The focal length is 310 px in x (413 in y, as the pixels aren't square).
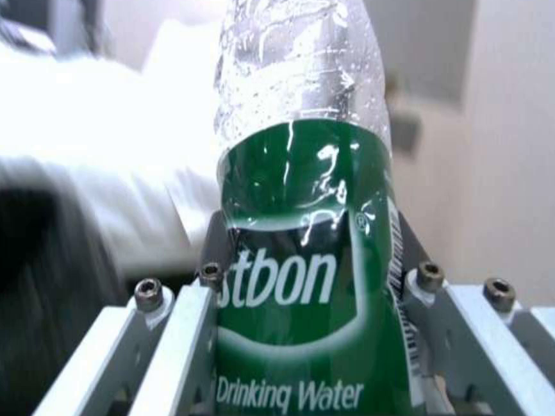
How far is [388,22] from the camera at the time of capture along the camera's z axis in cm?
62.3

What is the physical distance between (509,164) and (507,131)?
0.206 ft

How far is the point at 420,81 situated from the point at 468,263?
44.7cm

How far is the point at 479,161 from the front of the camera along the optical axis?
0.83 m

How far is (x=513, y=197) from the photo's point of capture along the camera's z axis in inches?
30.26

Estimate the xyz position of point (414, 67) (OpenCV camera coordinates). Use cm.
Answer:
(26.4, -20.3, 60.5)

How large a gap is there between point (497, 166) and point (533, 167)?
0.238ft

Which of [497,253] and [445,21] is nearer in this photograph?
[445,21]

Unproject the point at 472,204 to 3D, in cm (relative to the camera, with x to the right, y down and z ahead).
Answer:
(52.1, -0.7, 83.7)

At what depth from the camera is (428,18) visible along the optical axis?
23.65 inches

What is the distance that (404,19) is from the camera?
0.61 metres

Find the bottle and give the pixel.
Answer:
(304, 256)

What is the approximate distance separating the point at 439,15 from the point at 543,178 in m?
0.40

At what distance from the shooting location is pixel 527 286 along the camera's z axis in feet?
2.44

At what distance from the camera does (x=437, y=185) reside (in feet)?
2.98

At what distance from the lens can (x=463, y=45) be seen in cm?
60.2
